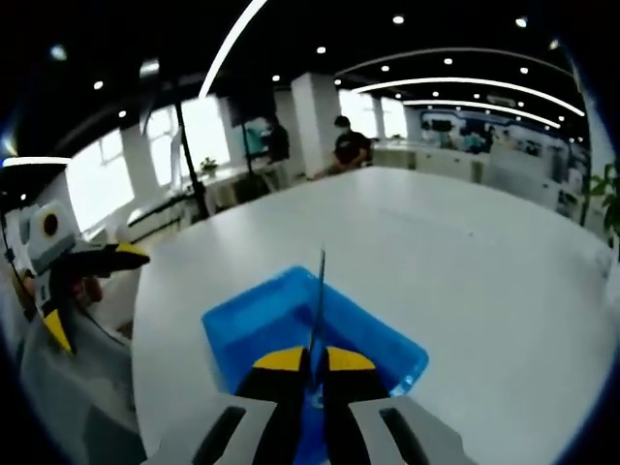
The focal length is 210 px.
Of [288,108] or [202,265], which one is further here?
[288,108]

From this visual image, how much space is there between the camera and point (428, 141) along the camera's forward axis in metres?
4.10

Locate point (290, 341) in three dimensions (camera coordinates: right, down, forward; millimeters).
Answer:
(-24, 100, 200)

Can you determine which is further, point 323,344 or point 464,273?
point 464,273

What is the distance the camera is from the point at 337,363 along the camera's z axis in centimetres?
8.3

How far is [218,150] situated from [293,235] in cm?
386.5

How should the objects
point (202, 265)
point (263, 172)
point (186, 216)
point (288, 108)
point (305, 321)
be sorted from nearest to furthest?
1. point (305, 321)
2. point (202, 265)
3. point (186, 216)
4. point (263, 172)
5. point (288, 108)

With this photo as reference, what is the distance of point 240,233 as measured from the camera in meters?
0.47

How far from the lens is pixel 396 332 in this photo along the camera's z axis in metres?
0.14

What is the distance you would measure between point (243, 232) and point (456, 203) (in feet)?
1.92

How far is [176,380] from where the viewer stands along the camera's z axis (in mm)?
155

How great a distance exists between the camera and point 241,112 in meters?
1.38

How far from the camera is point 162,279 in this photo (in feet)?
1.12

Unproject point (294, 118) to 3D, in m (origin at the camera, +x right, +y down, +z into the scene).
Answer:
(-0.389, -2.765, 3.774)

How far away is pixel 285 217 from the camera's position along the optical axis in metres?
0.53

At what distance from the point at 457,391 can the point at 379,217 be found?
15.23 inches

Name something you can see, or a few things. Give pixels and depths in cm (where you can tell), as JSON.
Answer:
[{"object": "container", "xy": [253, 330], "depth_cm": 21.3}, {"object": "tweezers", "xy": [321, 302]}]

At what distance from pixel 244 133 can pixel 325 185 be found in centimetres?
121.9
